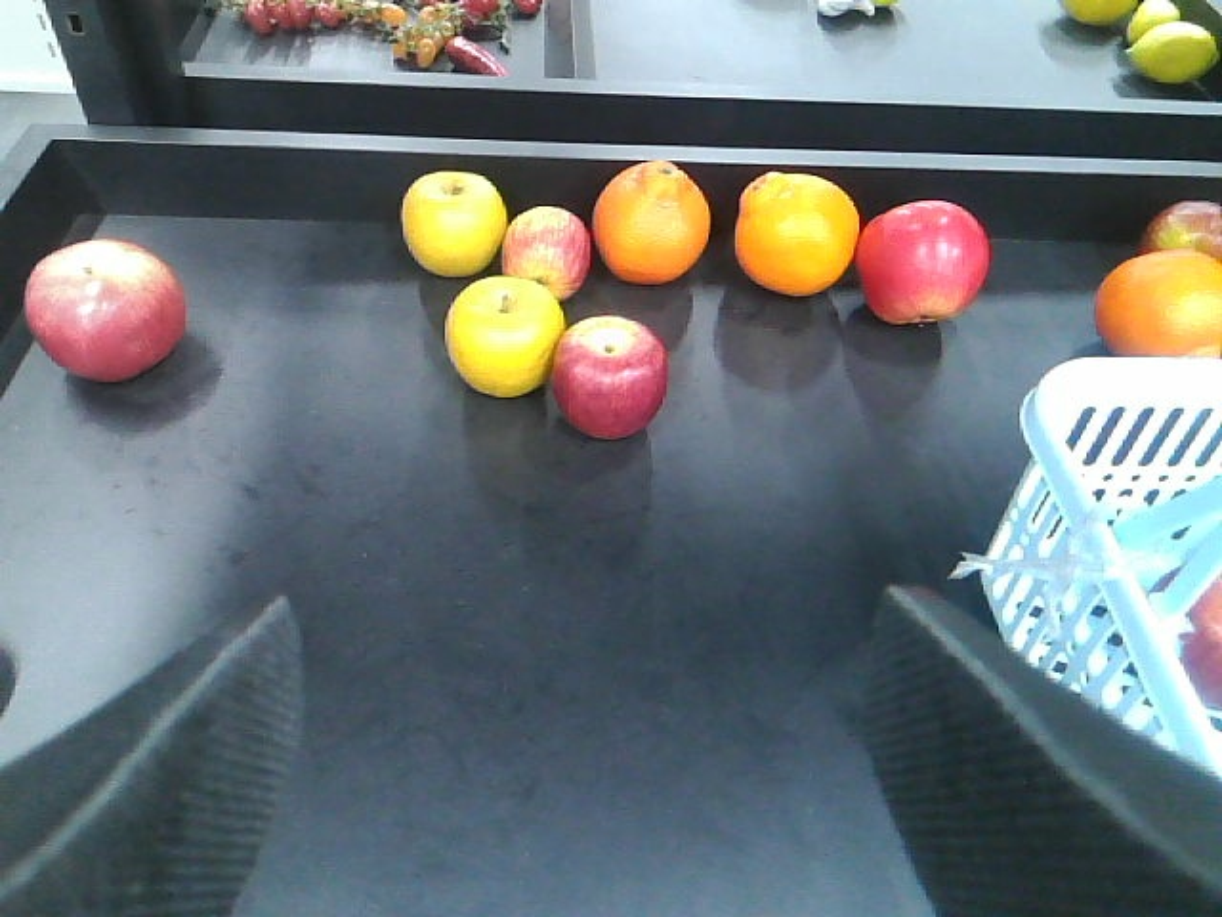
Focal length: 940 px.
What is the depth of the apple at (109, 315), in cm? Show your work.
True size ~ 8.8 cm
Edges: (75, 245), (139, 374)
Size in pixels = sqrt((139 - 75)**2 + (374 - 245)**2) = 144 px
Distance from the camera = focal length * true size / size in pixels = 940 * 8.8 / 144 = 57.4 cm
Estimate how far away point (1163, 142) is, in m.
0.874
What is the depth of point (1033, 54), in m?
1.066
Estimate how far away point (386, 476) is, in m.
0.600
